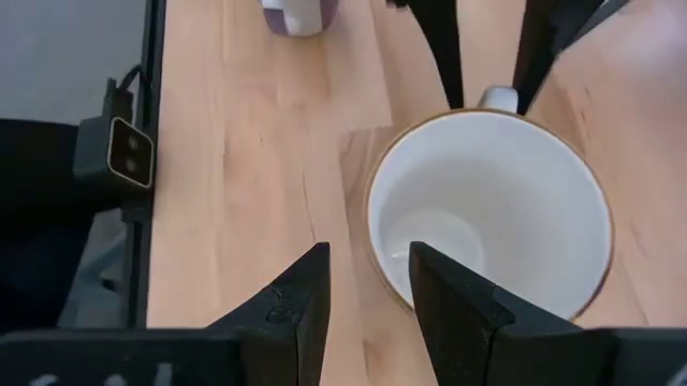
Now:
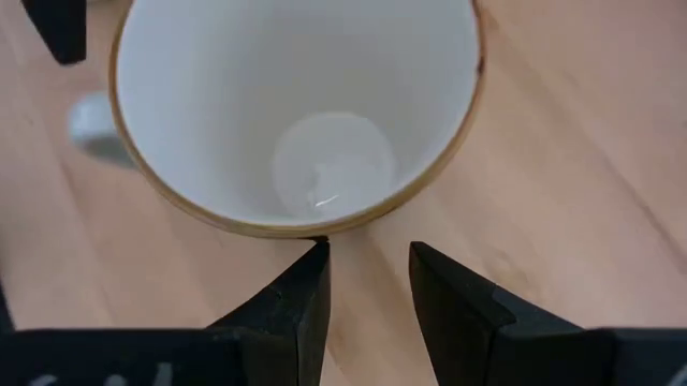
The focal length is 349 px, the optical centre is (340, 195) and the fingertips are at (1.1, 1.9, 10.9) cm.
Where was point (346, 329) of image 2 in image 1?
[383, 351]
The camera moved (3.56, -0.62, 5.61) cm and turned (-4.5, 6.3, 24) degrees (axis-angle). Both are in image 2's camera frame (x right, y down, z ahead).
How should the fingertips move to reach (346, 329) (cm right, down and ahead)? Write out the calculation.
Same point in image 1: (383, 351)
Lens distortion: small
With the camera's turn undone = (383, 351) rotated by (4.5, -6.3, -24) degrees = (396, 296)
Parallax in x = 396 - 346 = 50 px
Pixels from centre = 396 - 340 = 56 px
Depth = (focal length × move right - pixels from centre × move ahead) / parallax = (349 × 3.56 - 56 × 5.61) / 50 = (1242.44 - 314.16) / 50 = 928.28 / 50 = 18.6 cm
Right of the camera = (x - centre x) × depth / focal length = (346 - 340) × 18.6 / 349 = 0.3 cm
Down from the camera = (y - centre y) × depth / focal length = (329 - 195) × 18.6 / 349 = 7.1 cm
From the fingertips = (right, down, depth) - fingertips = (0.3, 7.1, 18.6) - (1.1, 1.9, 10.9) = (-0.8, 5.2, 7.7) cm
Would closing now pinch that exact spot? no
